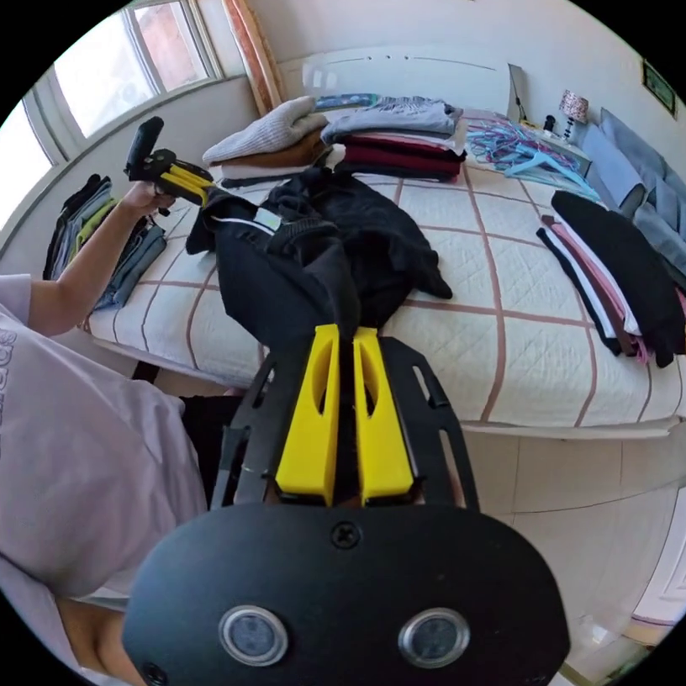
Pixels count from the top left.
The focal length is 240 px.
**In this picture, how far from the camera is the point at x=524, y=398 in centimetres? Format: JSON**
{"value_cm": 26.7}

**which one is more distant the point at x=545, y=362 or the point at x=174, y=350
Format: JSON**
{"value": "point at x=174, y=350"}

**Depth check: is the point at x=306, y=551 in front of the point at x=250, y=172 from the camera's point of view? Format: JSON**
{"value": true}

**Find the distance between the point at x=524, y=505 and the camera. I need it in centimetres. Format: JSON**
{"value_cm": 54.8}

